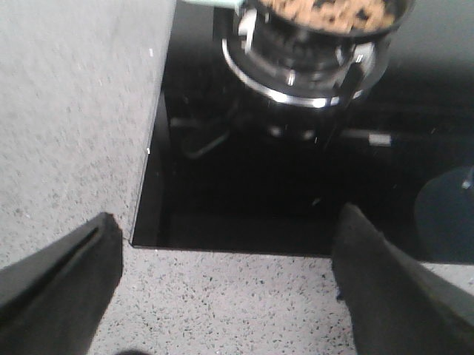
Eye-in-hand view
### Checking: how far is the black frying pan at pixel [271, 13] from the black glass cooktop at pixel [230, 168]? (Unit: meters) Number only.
0.134

